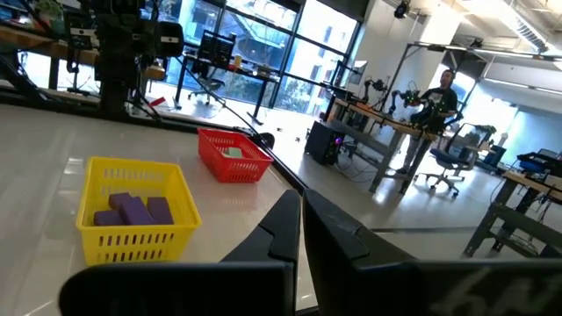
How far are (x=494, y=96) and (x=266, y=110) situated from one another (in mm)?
3689

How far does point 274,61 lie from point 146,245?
4646mm

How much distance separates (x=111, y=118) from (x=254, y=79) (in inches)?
166.69

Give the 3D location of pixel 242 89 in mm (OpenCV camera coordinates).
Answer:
(-592, -1105, 4688)

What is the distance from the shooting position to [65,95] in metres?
0.665

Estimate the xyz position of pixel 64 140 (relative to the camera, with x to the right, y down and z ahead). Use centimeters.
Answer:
(-37.1, -2.7, 49.0)

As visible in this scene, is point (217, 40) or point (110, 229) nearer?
point (110, 229)

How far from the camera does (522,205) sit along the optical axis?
251.3cm

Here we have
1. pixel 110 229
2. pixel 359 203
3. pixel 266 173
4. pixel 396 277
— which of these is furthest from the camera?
pixel 359 203

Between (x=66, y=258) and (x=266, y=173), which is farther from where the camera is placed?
(x=266, y=173)

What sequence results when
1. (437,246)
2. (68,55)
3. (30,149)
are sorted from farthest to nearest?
(437,246)
(68,55)
(30,149)

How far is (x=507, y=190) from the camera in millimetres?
2297

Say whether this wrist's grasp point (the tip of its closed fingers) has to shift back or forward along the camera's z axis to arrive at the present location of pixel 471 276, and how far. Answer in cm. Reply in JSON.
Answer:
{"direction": "back", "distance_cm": 7.4}

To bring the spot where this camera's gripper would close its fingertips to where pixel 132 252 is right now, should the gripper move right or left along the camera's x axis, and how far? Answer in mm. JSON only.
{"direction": "left", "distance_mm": 159}

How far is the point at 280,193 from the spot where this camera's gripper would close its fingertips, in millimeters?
461

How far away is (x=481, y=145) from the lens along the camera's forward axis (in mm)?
4363

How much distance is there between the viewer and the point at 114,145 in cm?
53.7

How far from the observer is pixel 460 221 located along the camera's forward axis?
327.4cm

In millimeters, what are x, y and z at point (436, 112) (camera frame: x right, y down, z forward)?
(1841, -511, 3317)

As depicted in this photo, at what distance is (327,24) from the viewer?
4.688 m

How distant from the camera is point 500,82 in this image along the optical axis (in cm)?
449.6

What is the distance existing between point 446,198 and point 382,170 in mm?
1334

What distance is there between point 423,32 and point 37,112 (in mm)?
5240

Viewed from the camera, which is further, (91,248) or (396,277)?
(91,248)

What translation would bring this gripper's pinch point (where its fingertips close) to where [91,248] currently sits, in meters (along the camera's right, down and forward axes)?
(-0.187, 0.068, 0.158)

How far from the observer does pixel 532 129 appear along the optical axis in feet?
13.870

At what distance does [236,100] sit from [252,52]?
801 millimetres
